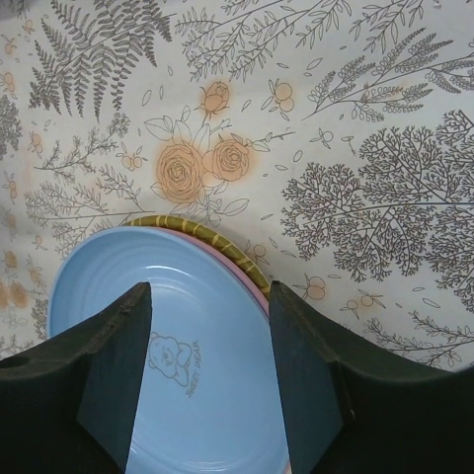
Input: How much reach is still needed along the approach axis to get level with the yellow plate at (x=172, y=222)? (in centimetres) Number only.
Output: 8.9
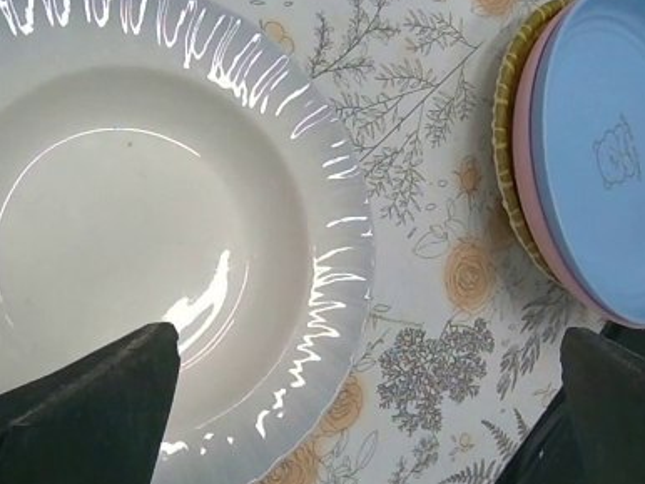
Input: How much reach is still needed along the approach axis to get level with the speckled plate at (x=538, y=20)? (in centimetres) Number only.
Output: 25.2
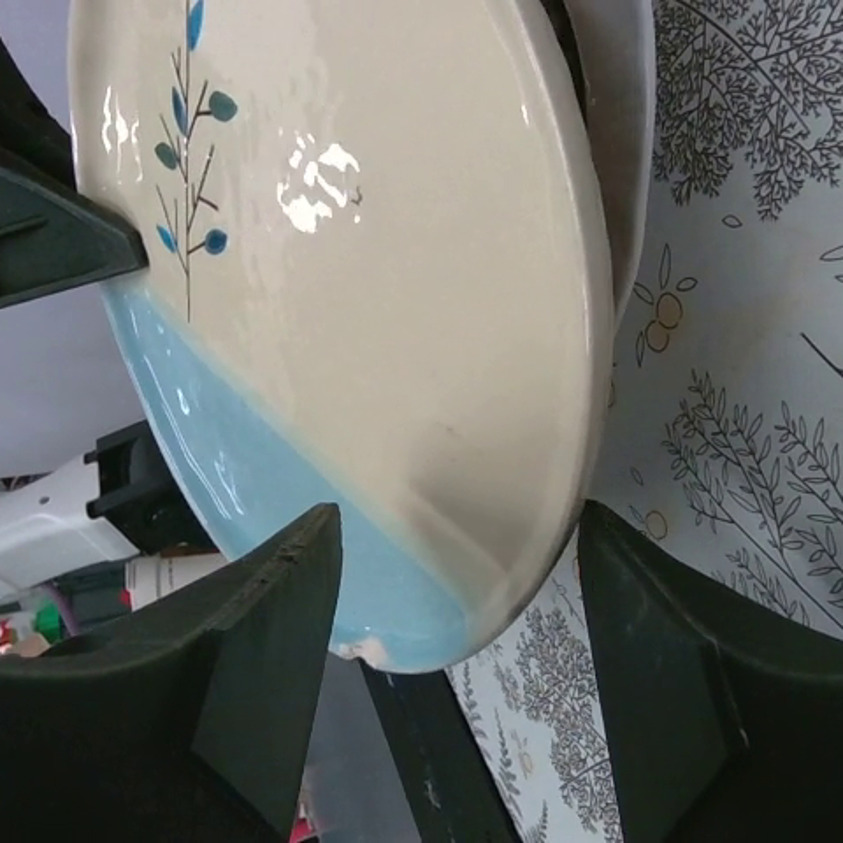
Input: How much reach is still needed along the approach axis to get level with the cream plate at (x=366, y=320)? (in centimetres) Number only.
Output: 4.3
